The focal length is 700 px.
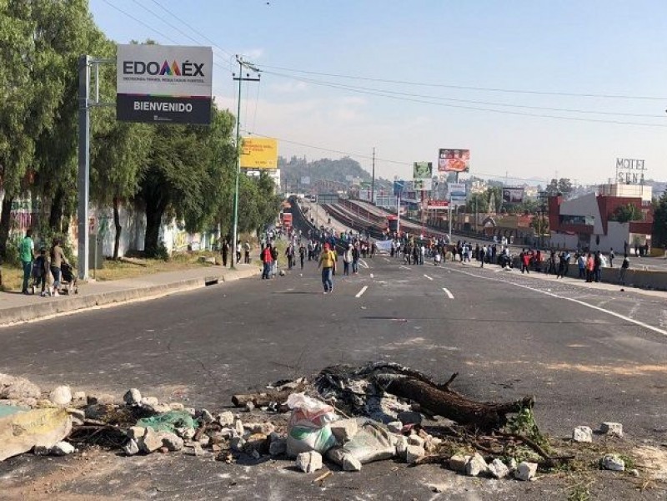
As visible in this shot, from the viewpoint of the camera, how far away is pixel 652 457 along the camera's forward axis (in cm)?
629

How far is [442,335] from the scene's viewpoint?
13.9 metres

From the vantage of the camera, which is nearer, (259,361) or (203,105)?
(259,361)

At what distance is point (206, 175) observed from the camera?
1554 inches

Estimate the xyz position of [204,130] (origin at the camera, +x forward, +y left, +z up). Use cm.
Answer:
(4116, 754, 700)

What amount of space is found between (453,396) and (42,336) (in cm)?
862

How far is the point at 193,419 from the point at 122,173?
22462 millimetres

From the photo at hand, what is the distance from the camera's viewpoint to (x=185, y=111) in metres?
22.5

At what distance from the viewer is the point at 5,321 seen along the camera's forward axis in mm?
14875

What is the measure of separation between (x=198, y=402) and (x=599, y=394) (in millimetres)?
4945

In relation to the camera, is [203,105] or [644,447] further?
[203,105]

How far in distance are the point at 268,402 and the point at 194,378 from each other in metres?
1.79

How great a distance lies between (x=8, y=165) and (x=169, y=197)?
17.9m

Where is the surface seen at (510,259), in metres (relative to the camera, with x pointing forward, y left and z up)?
(54.53, -13.74, -0.68)

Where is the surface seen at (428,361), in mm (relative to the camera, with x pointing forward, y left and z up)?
(10969, -1476, -1724)

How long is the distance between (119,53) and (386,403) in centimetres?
1814

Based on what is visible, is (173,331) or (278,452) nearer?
(278,452)

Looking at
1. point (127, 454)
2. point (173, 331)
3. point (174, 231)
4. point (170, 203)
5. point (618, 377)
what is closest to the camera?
point (127, 454)

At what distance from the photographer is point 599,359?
11391 mm

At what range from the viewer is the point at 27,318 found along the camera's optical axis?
15641 millimetres

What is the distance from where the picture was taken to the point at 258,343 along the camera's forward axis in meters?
12.4

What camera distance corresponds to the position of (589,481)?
18.5ft

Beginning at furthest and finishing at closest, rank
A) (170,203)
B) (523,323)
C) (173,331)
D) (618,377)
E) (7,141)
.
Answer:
(170,203), (7,141), (523,323), (173,331), (618,377)
